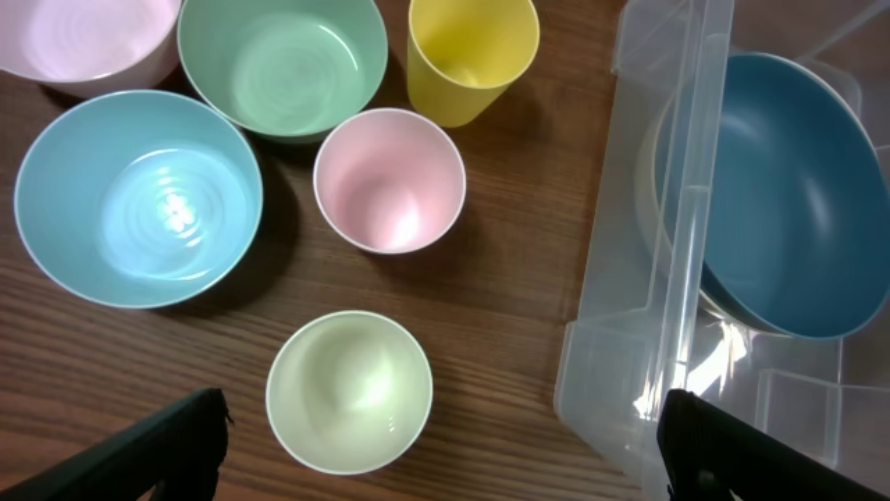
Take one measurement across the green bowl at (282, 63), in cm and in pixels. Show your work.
Actual size ≈ 11.5 cm
Edge pixels: (185, 71), (384, 71)
Size in the image = 384 − 185 = 199 px
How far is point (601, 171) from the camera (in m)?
0.348
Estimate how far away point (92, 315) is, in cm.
26.6
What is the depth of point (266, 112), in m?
0.301
